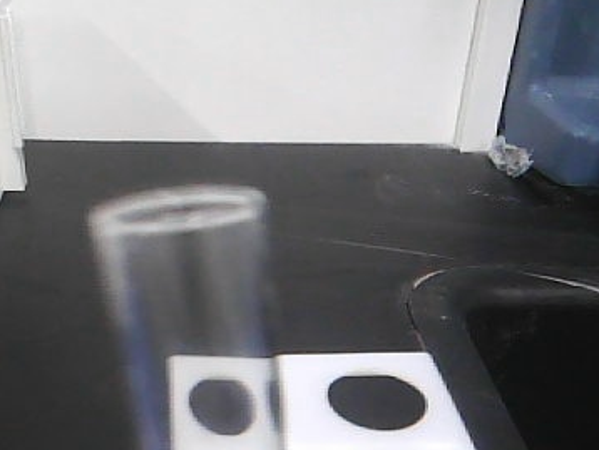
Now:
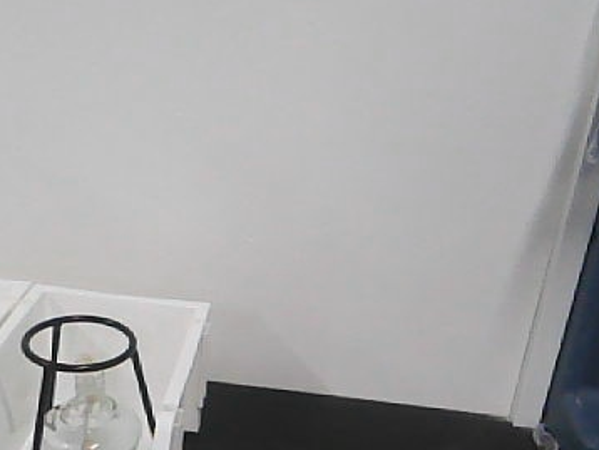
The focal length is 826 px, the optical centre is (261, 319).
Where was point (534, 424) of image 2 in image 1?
[488, 144]
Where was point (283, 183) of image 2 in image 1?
out of view
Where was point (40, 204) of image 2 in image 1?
out of view
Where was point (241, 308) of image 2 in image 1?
[68, 18]
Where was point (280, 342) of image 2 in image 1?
[132, 67]
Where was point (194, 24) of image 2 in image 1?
out of view
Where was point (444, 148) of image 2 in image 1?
out of view
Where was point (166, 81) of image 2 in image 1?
out of view
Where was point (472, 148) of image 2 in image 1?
out of view
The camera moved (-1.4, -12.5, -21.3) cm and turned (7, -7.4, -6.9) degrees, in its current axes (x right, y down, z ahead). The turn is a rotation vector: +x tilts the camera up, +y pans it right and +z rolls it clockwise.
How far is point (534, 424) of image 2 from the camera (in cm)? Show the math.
Match in image 1: (488, 144)
Lens distortion: small
With the camera's turn undone = (488, 144) rotated by (-7, 7.4, 6.9) degrees = (617, 277)
Shift in y = 277 − 424 = -147 px
Pixels from centre = 277 − 319 = -42 px
Depth = (focal length × move down − pixels from centre × move ahead) ÷ shift = (826 × (-12.5) − (-42) × (-21.3)) ÷ (-147) = (-10325 − 894.6) ÷ (-147) = -11219.6 ÷ (-147) = 76.3 cm
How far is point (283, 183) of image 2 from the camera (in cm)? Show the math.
Match in image 1: out of view, so can't triangulate
Estimated depth ≈ 71.9 cm
